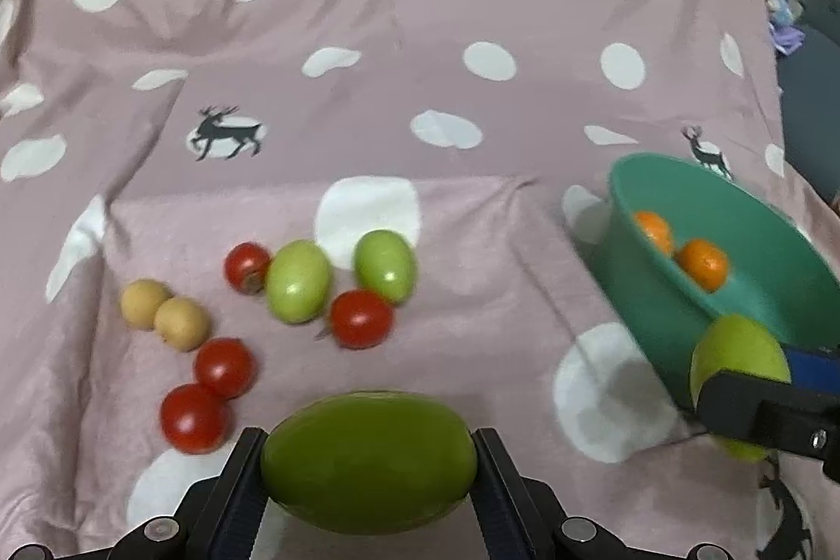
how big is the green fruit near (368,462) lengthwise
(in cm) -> I'd guess 5 cm.
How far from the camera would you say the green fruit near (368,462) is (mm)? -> It's roughly 95 mm from the lens.
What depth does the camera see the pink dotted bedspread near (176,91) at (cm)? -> The camera is 43 cm from the pink dotted bedspread near (176,91).
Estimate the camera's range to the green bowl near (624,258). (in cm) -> 22 cm.
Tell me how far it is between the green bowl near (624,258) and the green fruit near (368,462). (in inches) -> About 8 in, straight-line.
